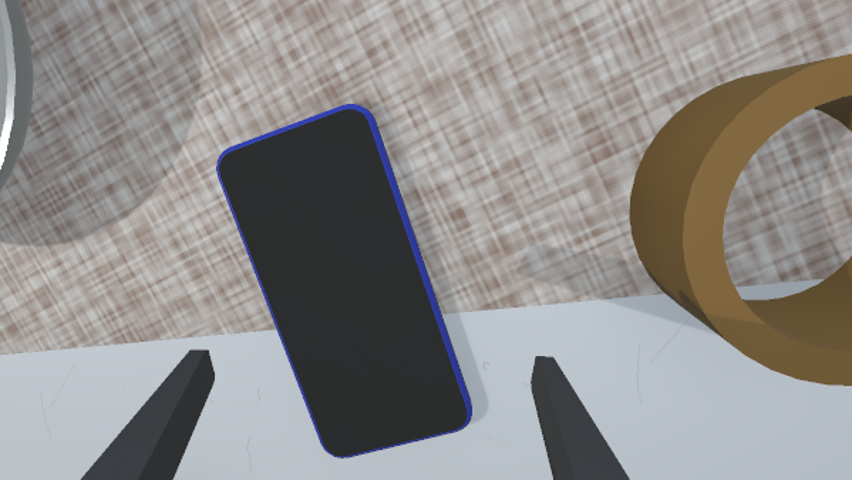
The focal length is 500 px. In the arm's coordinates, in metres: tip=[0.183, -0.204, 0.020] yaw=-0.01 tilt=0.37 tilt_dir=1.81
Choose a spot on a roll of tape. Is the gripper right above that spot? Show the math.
Roll of tape: at (696, 202)
Spot straight below the gripper: (401, 286)
Gap right in the picture ≈ 0.093 m
Gap up in the picture ≈ 0.043 m
Picture right, in the arm's axes = (cos(yaw), sin(yaw)) = (cos(-0.01), sin(-0.01)) = (1.000, -0.010)
Picture up, in the arm's axes = (-sin(yaw), cos(yaw)) = (0.010, 1.000)
Move = gap right × picture right + gap up × picture up = 0.093 × (1.000, -0.010) + 0.043 × (0.010, 1.000) = (0.093, 0.042) m
New position = tip + move = (0.183, -0.204) + (0.093, 0.042) = (0.276, -0.162) m
Distance to move = √(0.093² + 0.042²) = 0.102 m
Lined up (within 0.02 m)? 0.102 ≥ 0.02, so no
